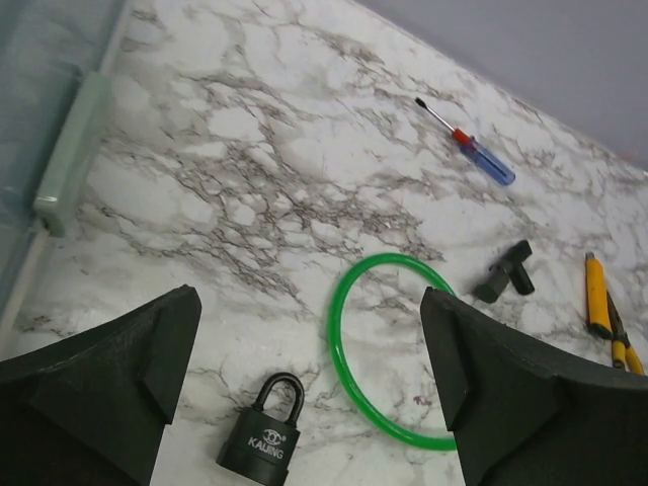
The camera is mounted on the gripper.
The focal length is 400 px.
Lateral offset direction of the padlock @ (257, 451) relative to the TCP: left or right?
A. left
B. right
Answer:
A
